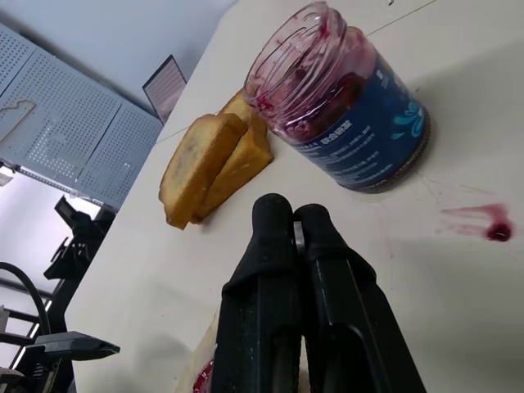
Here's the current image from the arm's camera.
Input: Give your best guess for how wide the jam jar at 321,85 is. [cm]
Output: approximately 5 cm
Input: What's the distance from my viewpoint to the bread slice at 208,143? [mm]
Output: approximately 292 mm
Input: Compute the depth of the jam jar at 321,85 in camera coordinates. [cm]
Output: approximately 12 cm
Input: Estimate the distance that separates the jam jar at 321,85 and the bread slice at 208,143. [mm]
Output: approximately 182 mm
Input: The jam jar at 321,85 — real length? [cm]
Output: approximately 9 cm
